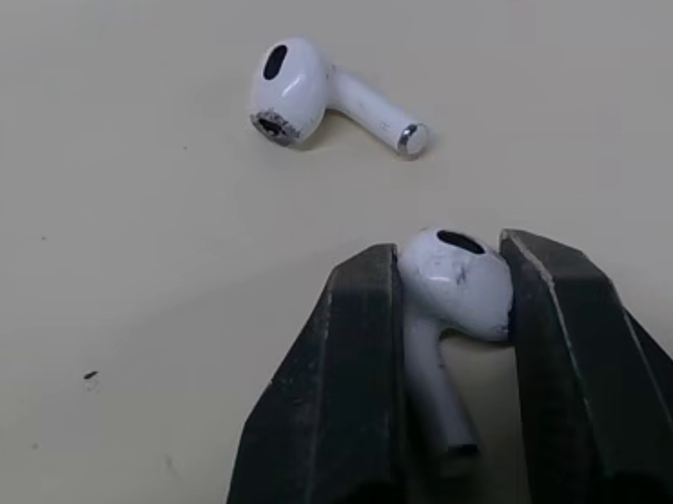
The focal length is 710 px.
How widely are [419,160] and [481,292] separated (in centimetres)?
3.3

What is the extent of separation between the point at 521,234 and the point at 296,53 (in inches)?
1.81

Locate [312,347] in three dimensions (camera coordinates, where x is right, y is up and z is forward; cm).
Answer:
(-0.2, -1.0, 7.4)

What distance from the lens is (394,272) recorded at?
87 millimetres

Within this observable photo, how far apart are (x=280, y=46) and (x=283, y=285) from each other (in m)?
0.039

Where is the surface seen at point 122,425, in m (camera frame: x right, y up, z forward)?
(-0.028, -0.023, 0.098)

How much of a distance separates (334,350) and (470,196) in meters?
0.048

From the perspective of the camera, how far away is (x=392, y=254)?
0.308 feet

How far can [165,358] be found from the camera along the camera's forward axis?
0.102 meters

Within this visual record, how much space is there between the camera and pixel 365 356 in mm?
70

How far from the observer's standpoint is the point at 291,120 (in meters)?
0.112

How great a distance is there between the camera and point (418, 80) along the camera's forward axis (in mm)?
125

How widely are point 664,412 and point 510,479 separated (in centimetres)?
2.7

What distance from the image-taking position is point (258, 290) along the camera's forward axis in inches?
4.16

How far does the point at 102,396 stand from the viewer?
10.0 centimetres

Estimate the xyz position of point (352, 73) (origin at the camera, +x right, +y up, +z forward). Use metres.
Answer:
(0.003, 0.033, 0.128)

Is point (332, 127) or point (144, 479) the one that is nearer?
point (144, 479)

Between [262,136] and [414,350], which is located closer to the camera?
[414,350]

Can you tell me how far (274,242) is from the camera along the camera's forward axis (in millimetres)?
110
